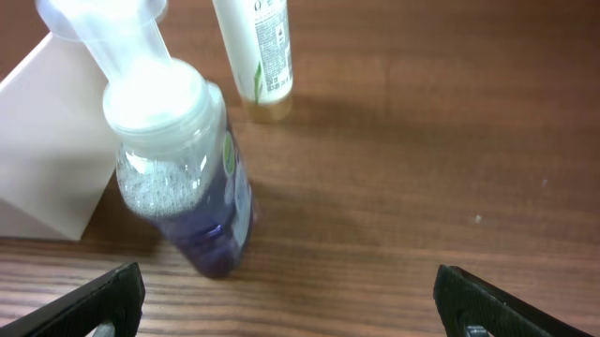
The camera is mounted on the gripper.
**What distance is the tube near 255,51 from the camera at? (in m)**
0.221 m

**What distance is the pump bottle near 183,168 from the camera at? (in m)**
0.128 m

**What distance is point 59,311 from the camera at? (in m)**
0.062 m

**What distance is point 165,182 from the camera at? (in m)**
0.127 m

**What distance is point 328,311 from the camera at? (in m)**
0.188 m

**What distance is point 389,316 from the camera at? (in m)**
0.184 m

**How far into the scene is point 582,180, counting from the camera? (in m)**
0.234 m

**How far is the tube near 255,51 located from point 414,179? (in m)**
0.156 m

